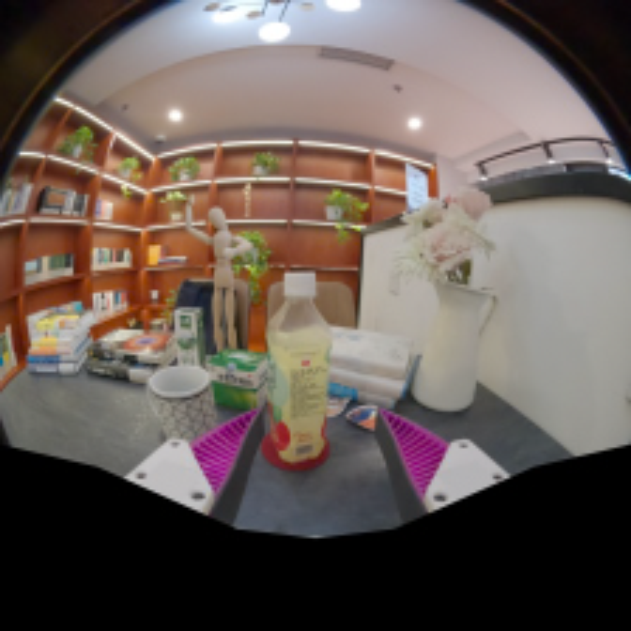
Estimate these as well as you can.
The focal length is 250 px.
> Can you tell me which is farther away, pixel (435, 190) or pixel (497, 454)? Answer in JSON.
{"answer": "pixel (435, 190)"}
> Can you tell me which is farther away, pixel (516, 283) or pixel (266, 263)? Answer in JSON.
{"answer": "pixel (266, 263)"}
> please estimate depth for pixel (285, 187)
Report lengths in metres. Answer in JSON.
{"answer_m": 2.31}
> Estimate the real-world distance between pixel (285, 187) and pixel (266, 263). Report lengths in metres. Answer in JSON.
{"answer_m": 0.84}
> Compute the depth of pixel (156, 238) in camera coordinates. Report lengths in metres. Answer in JSON.
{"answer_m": 2.20}
> How much distance separates the camera from pixel (370, 153), in metres? Answer in JSON.
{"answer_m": 2.24}
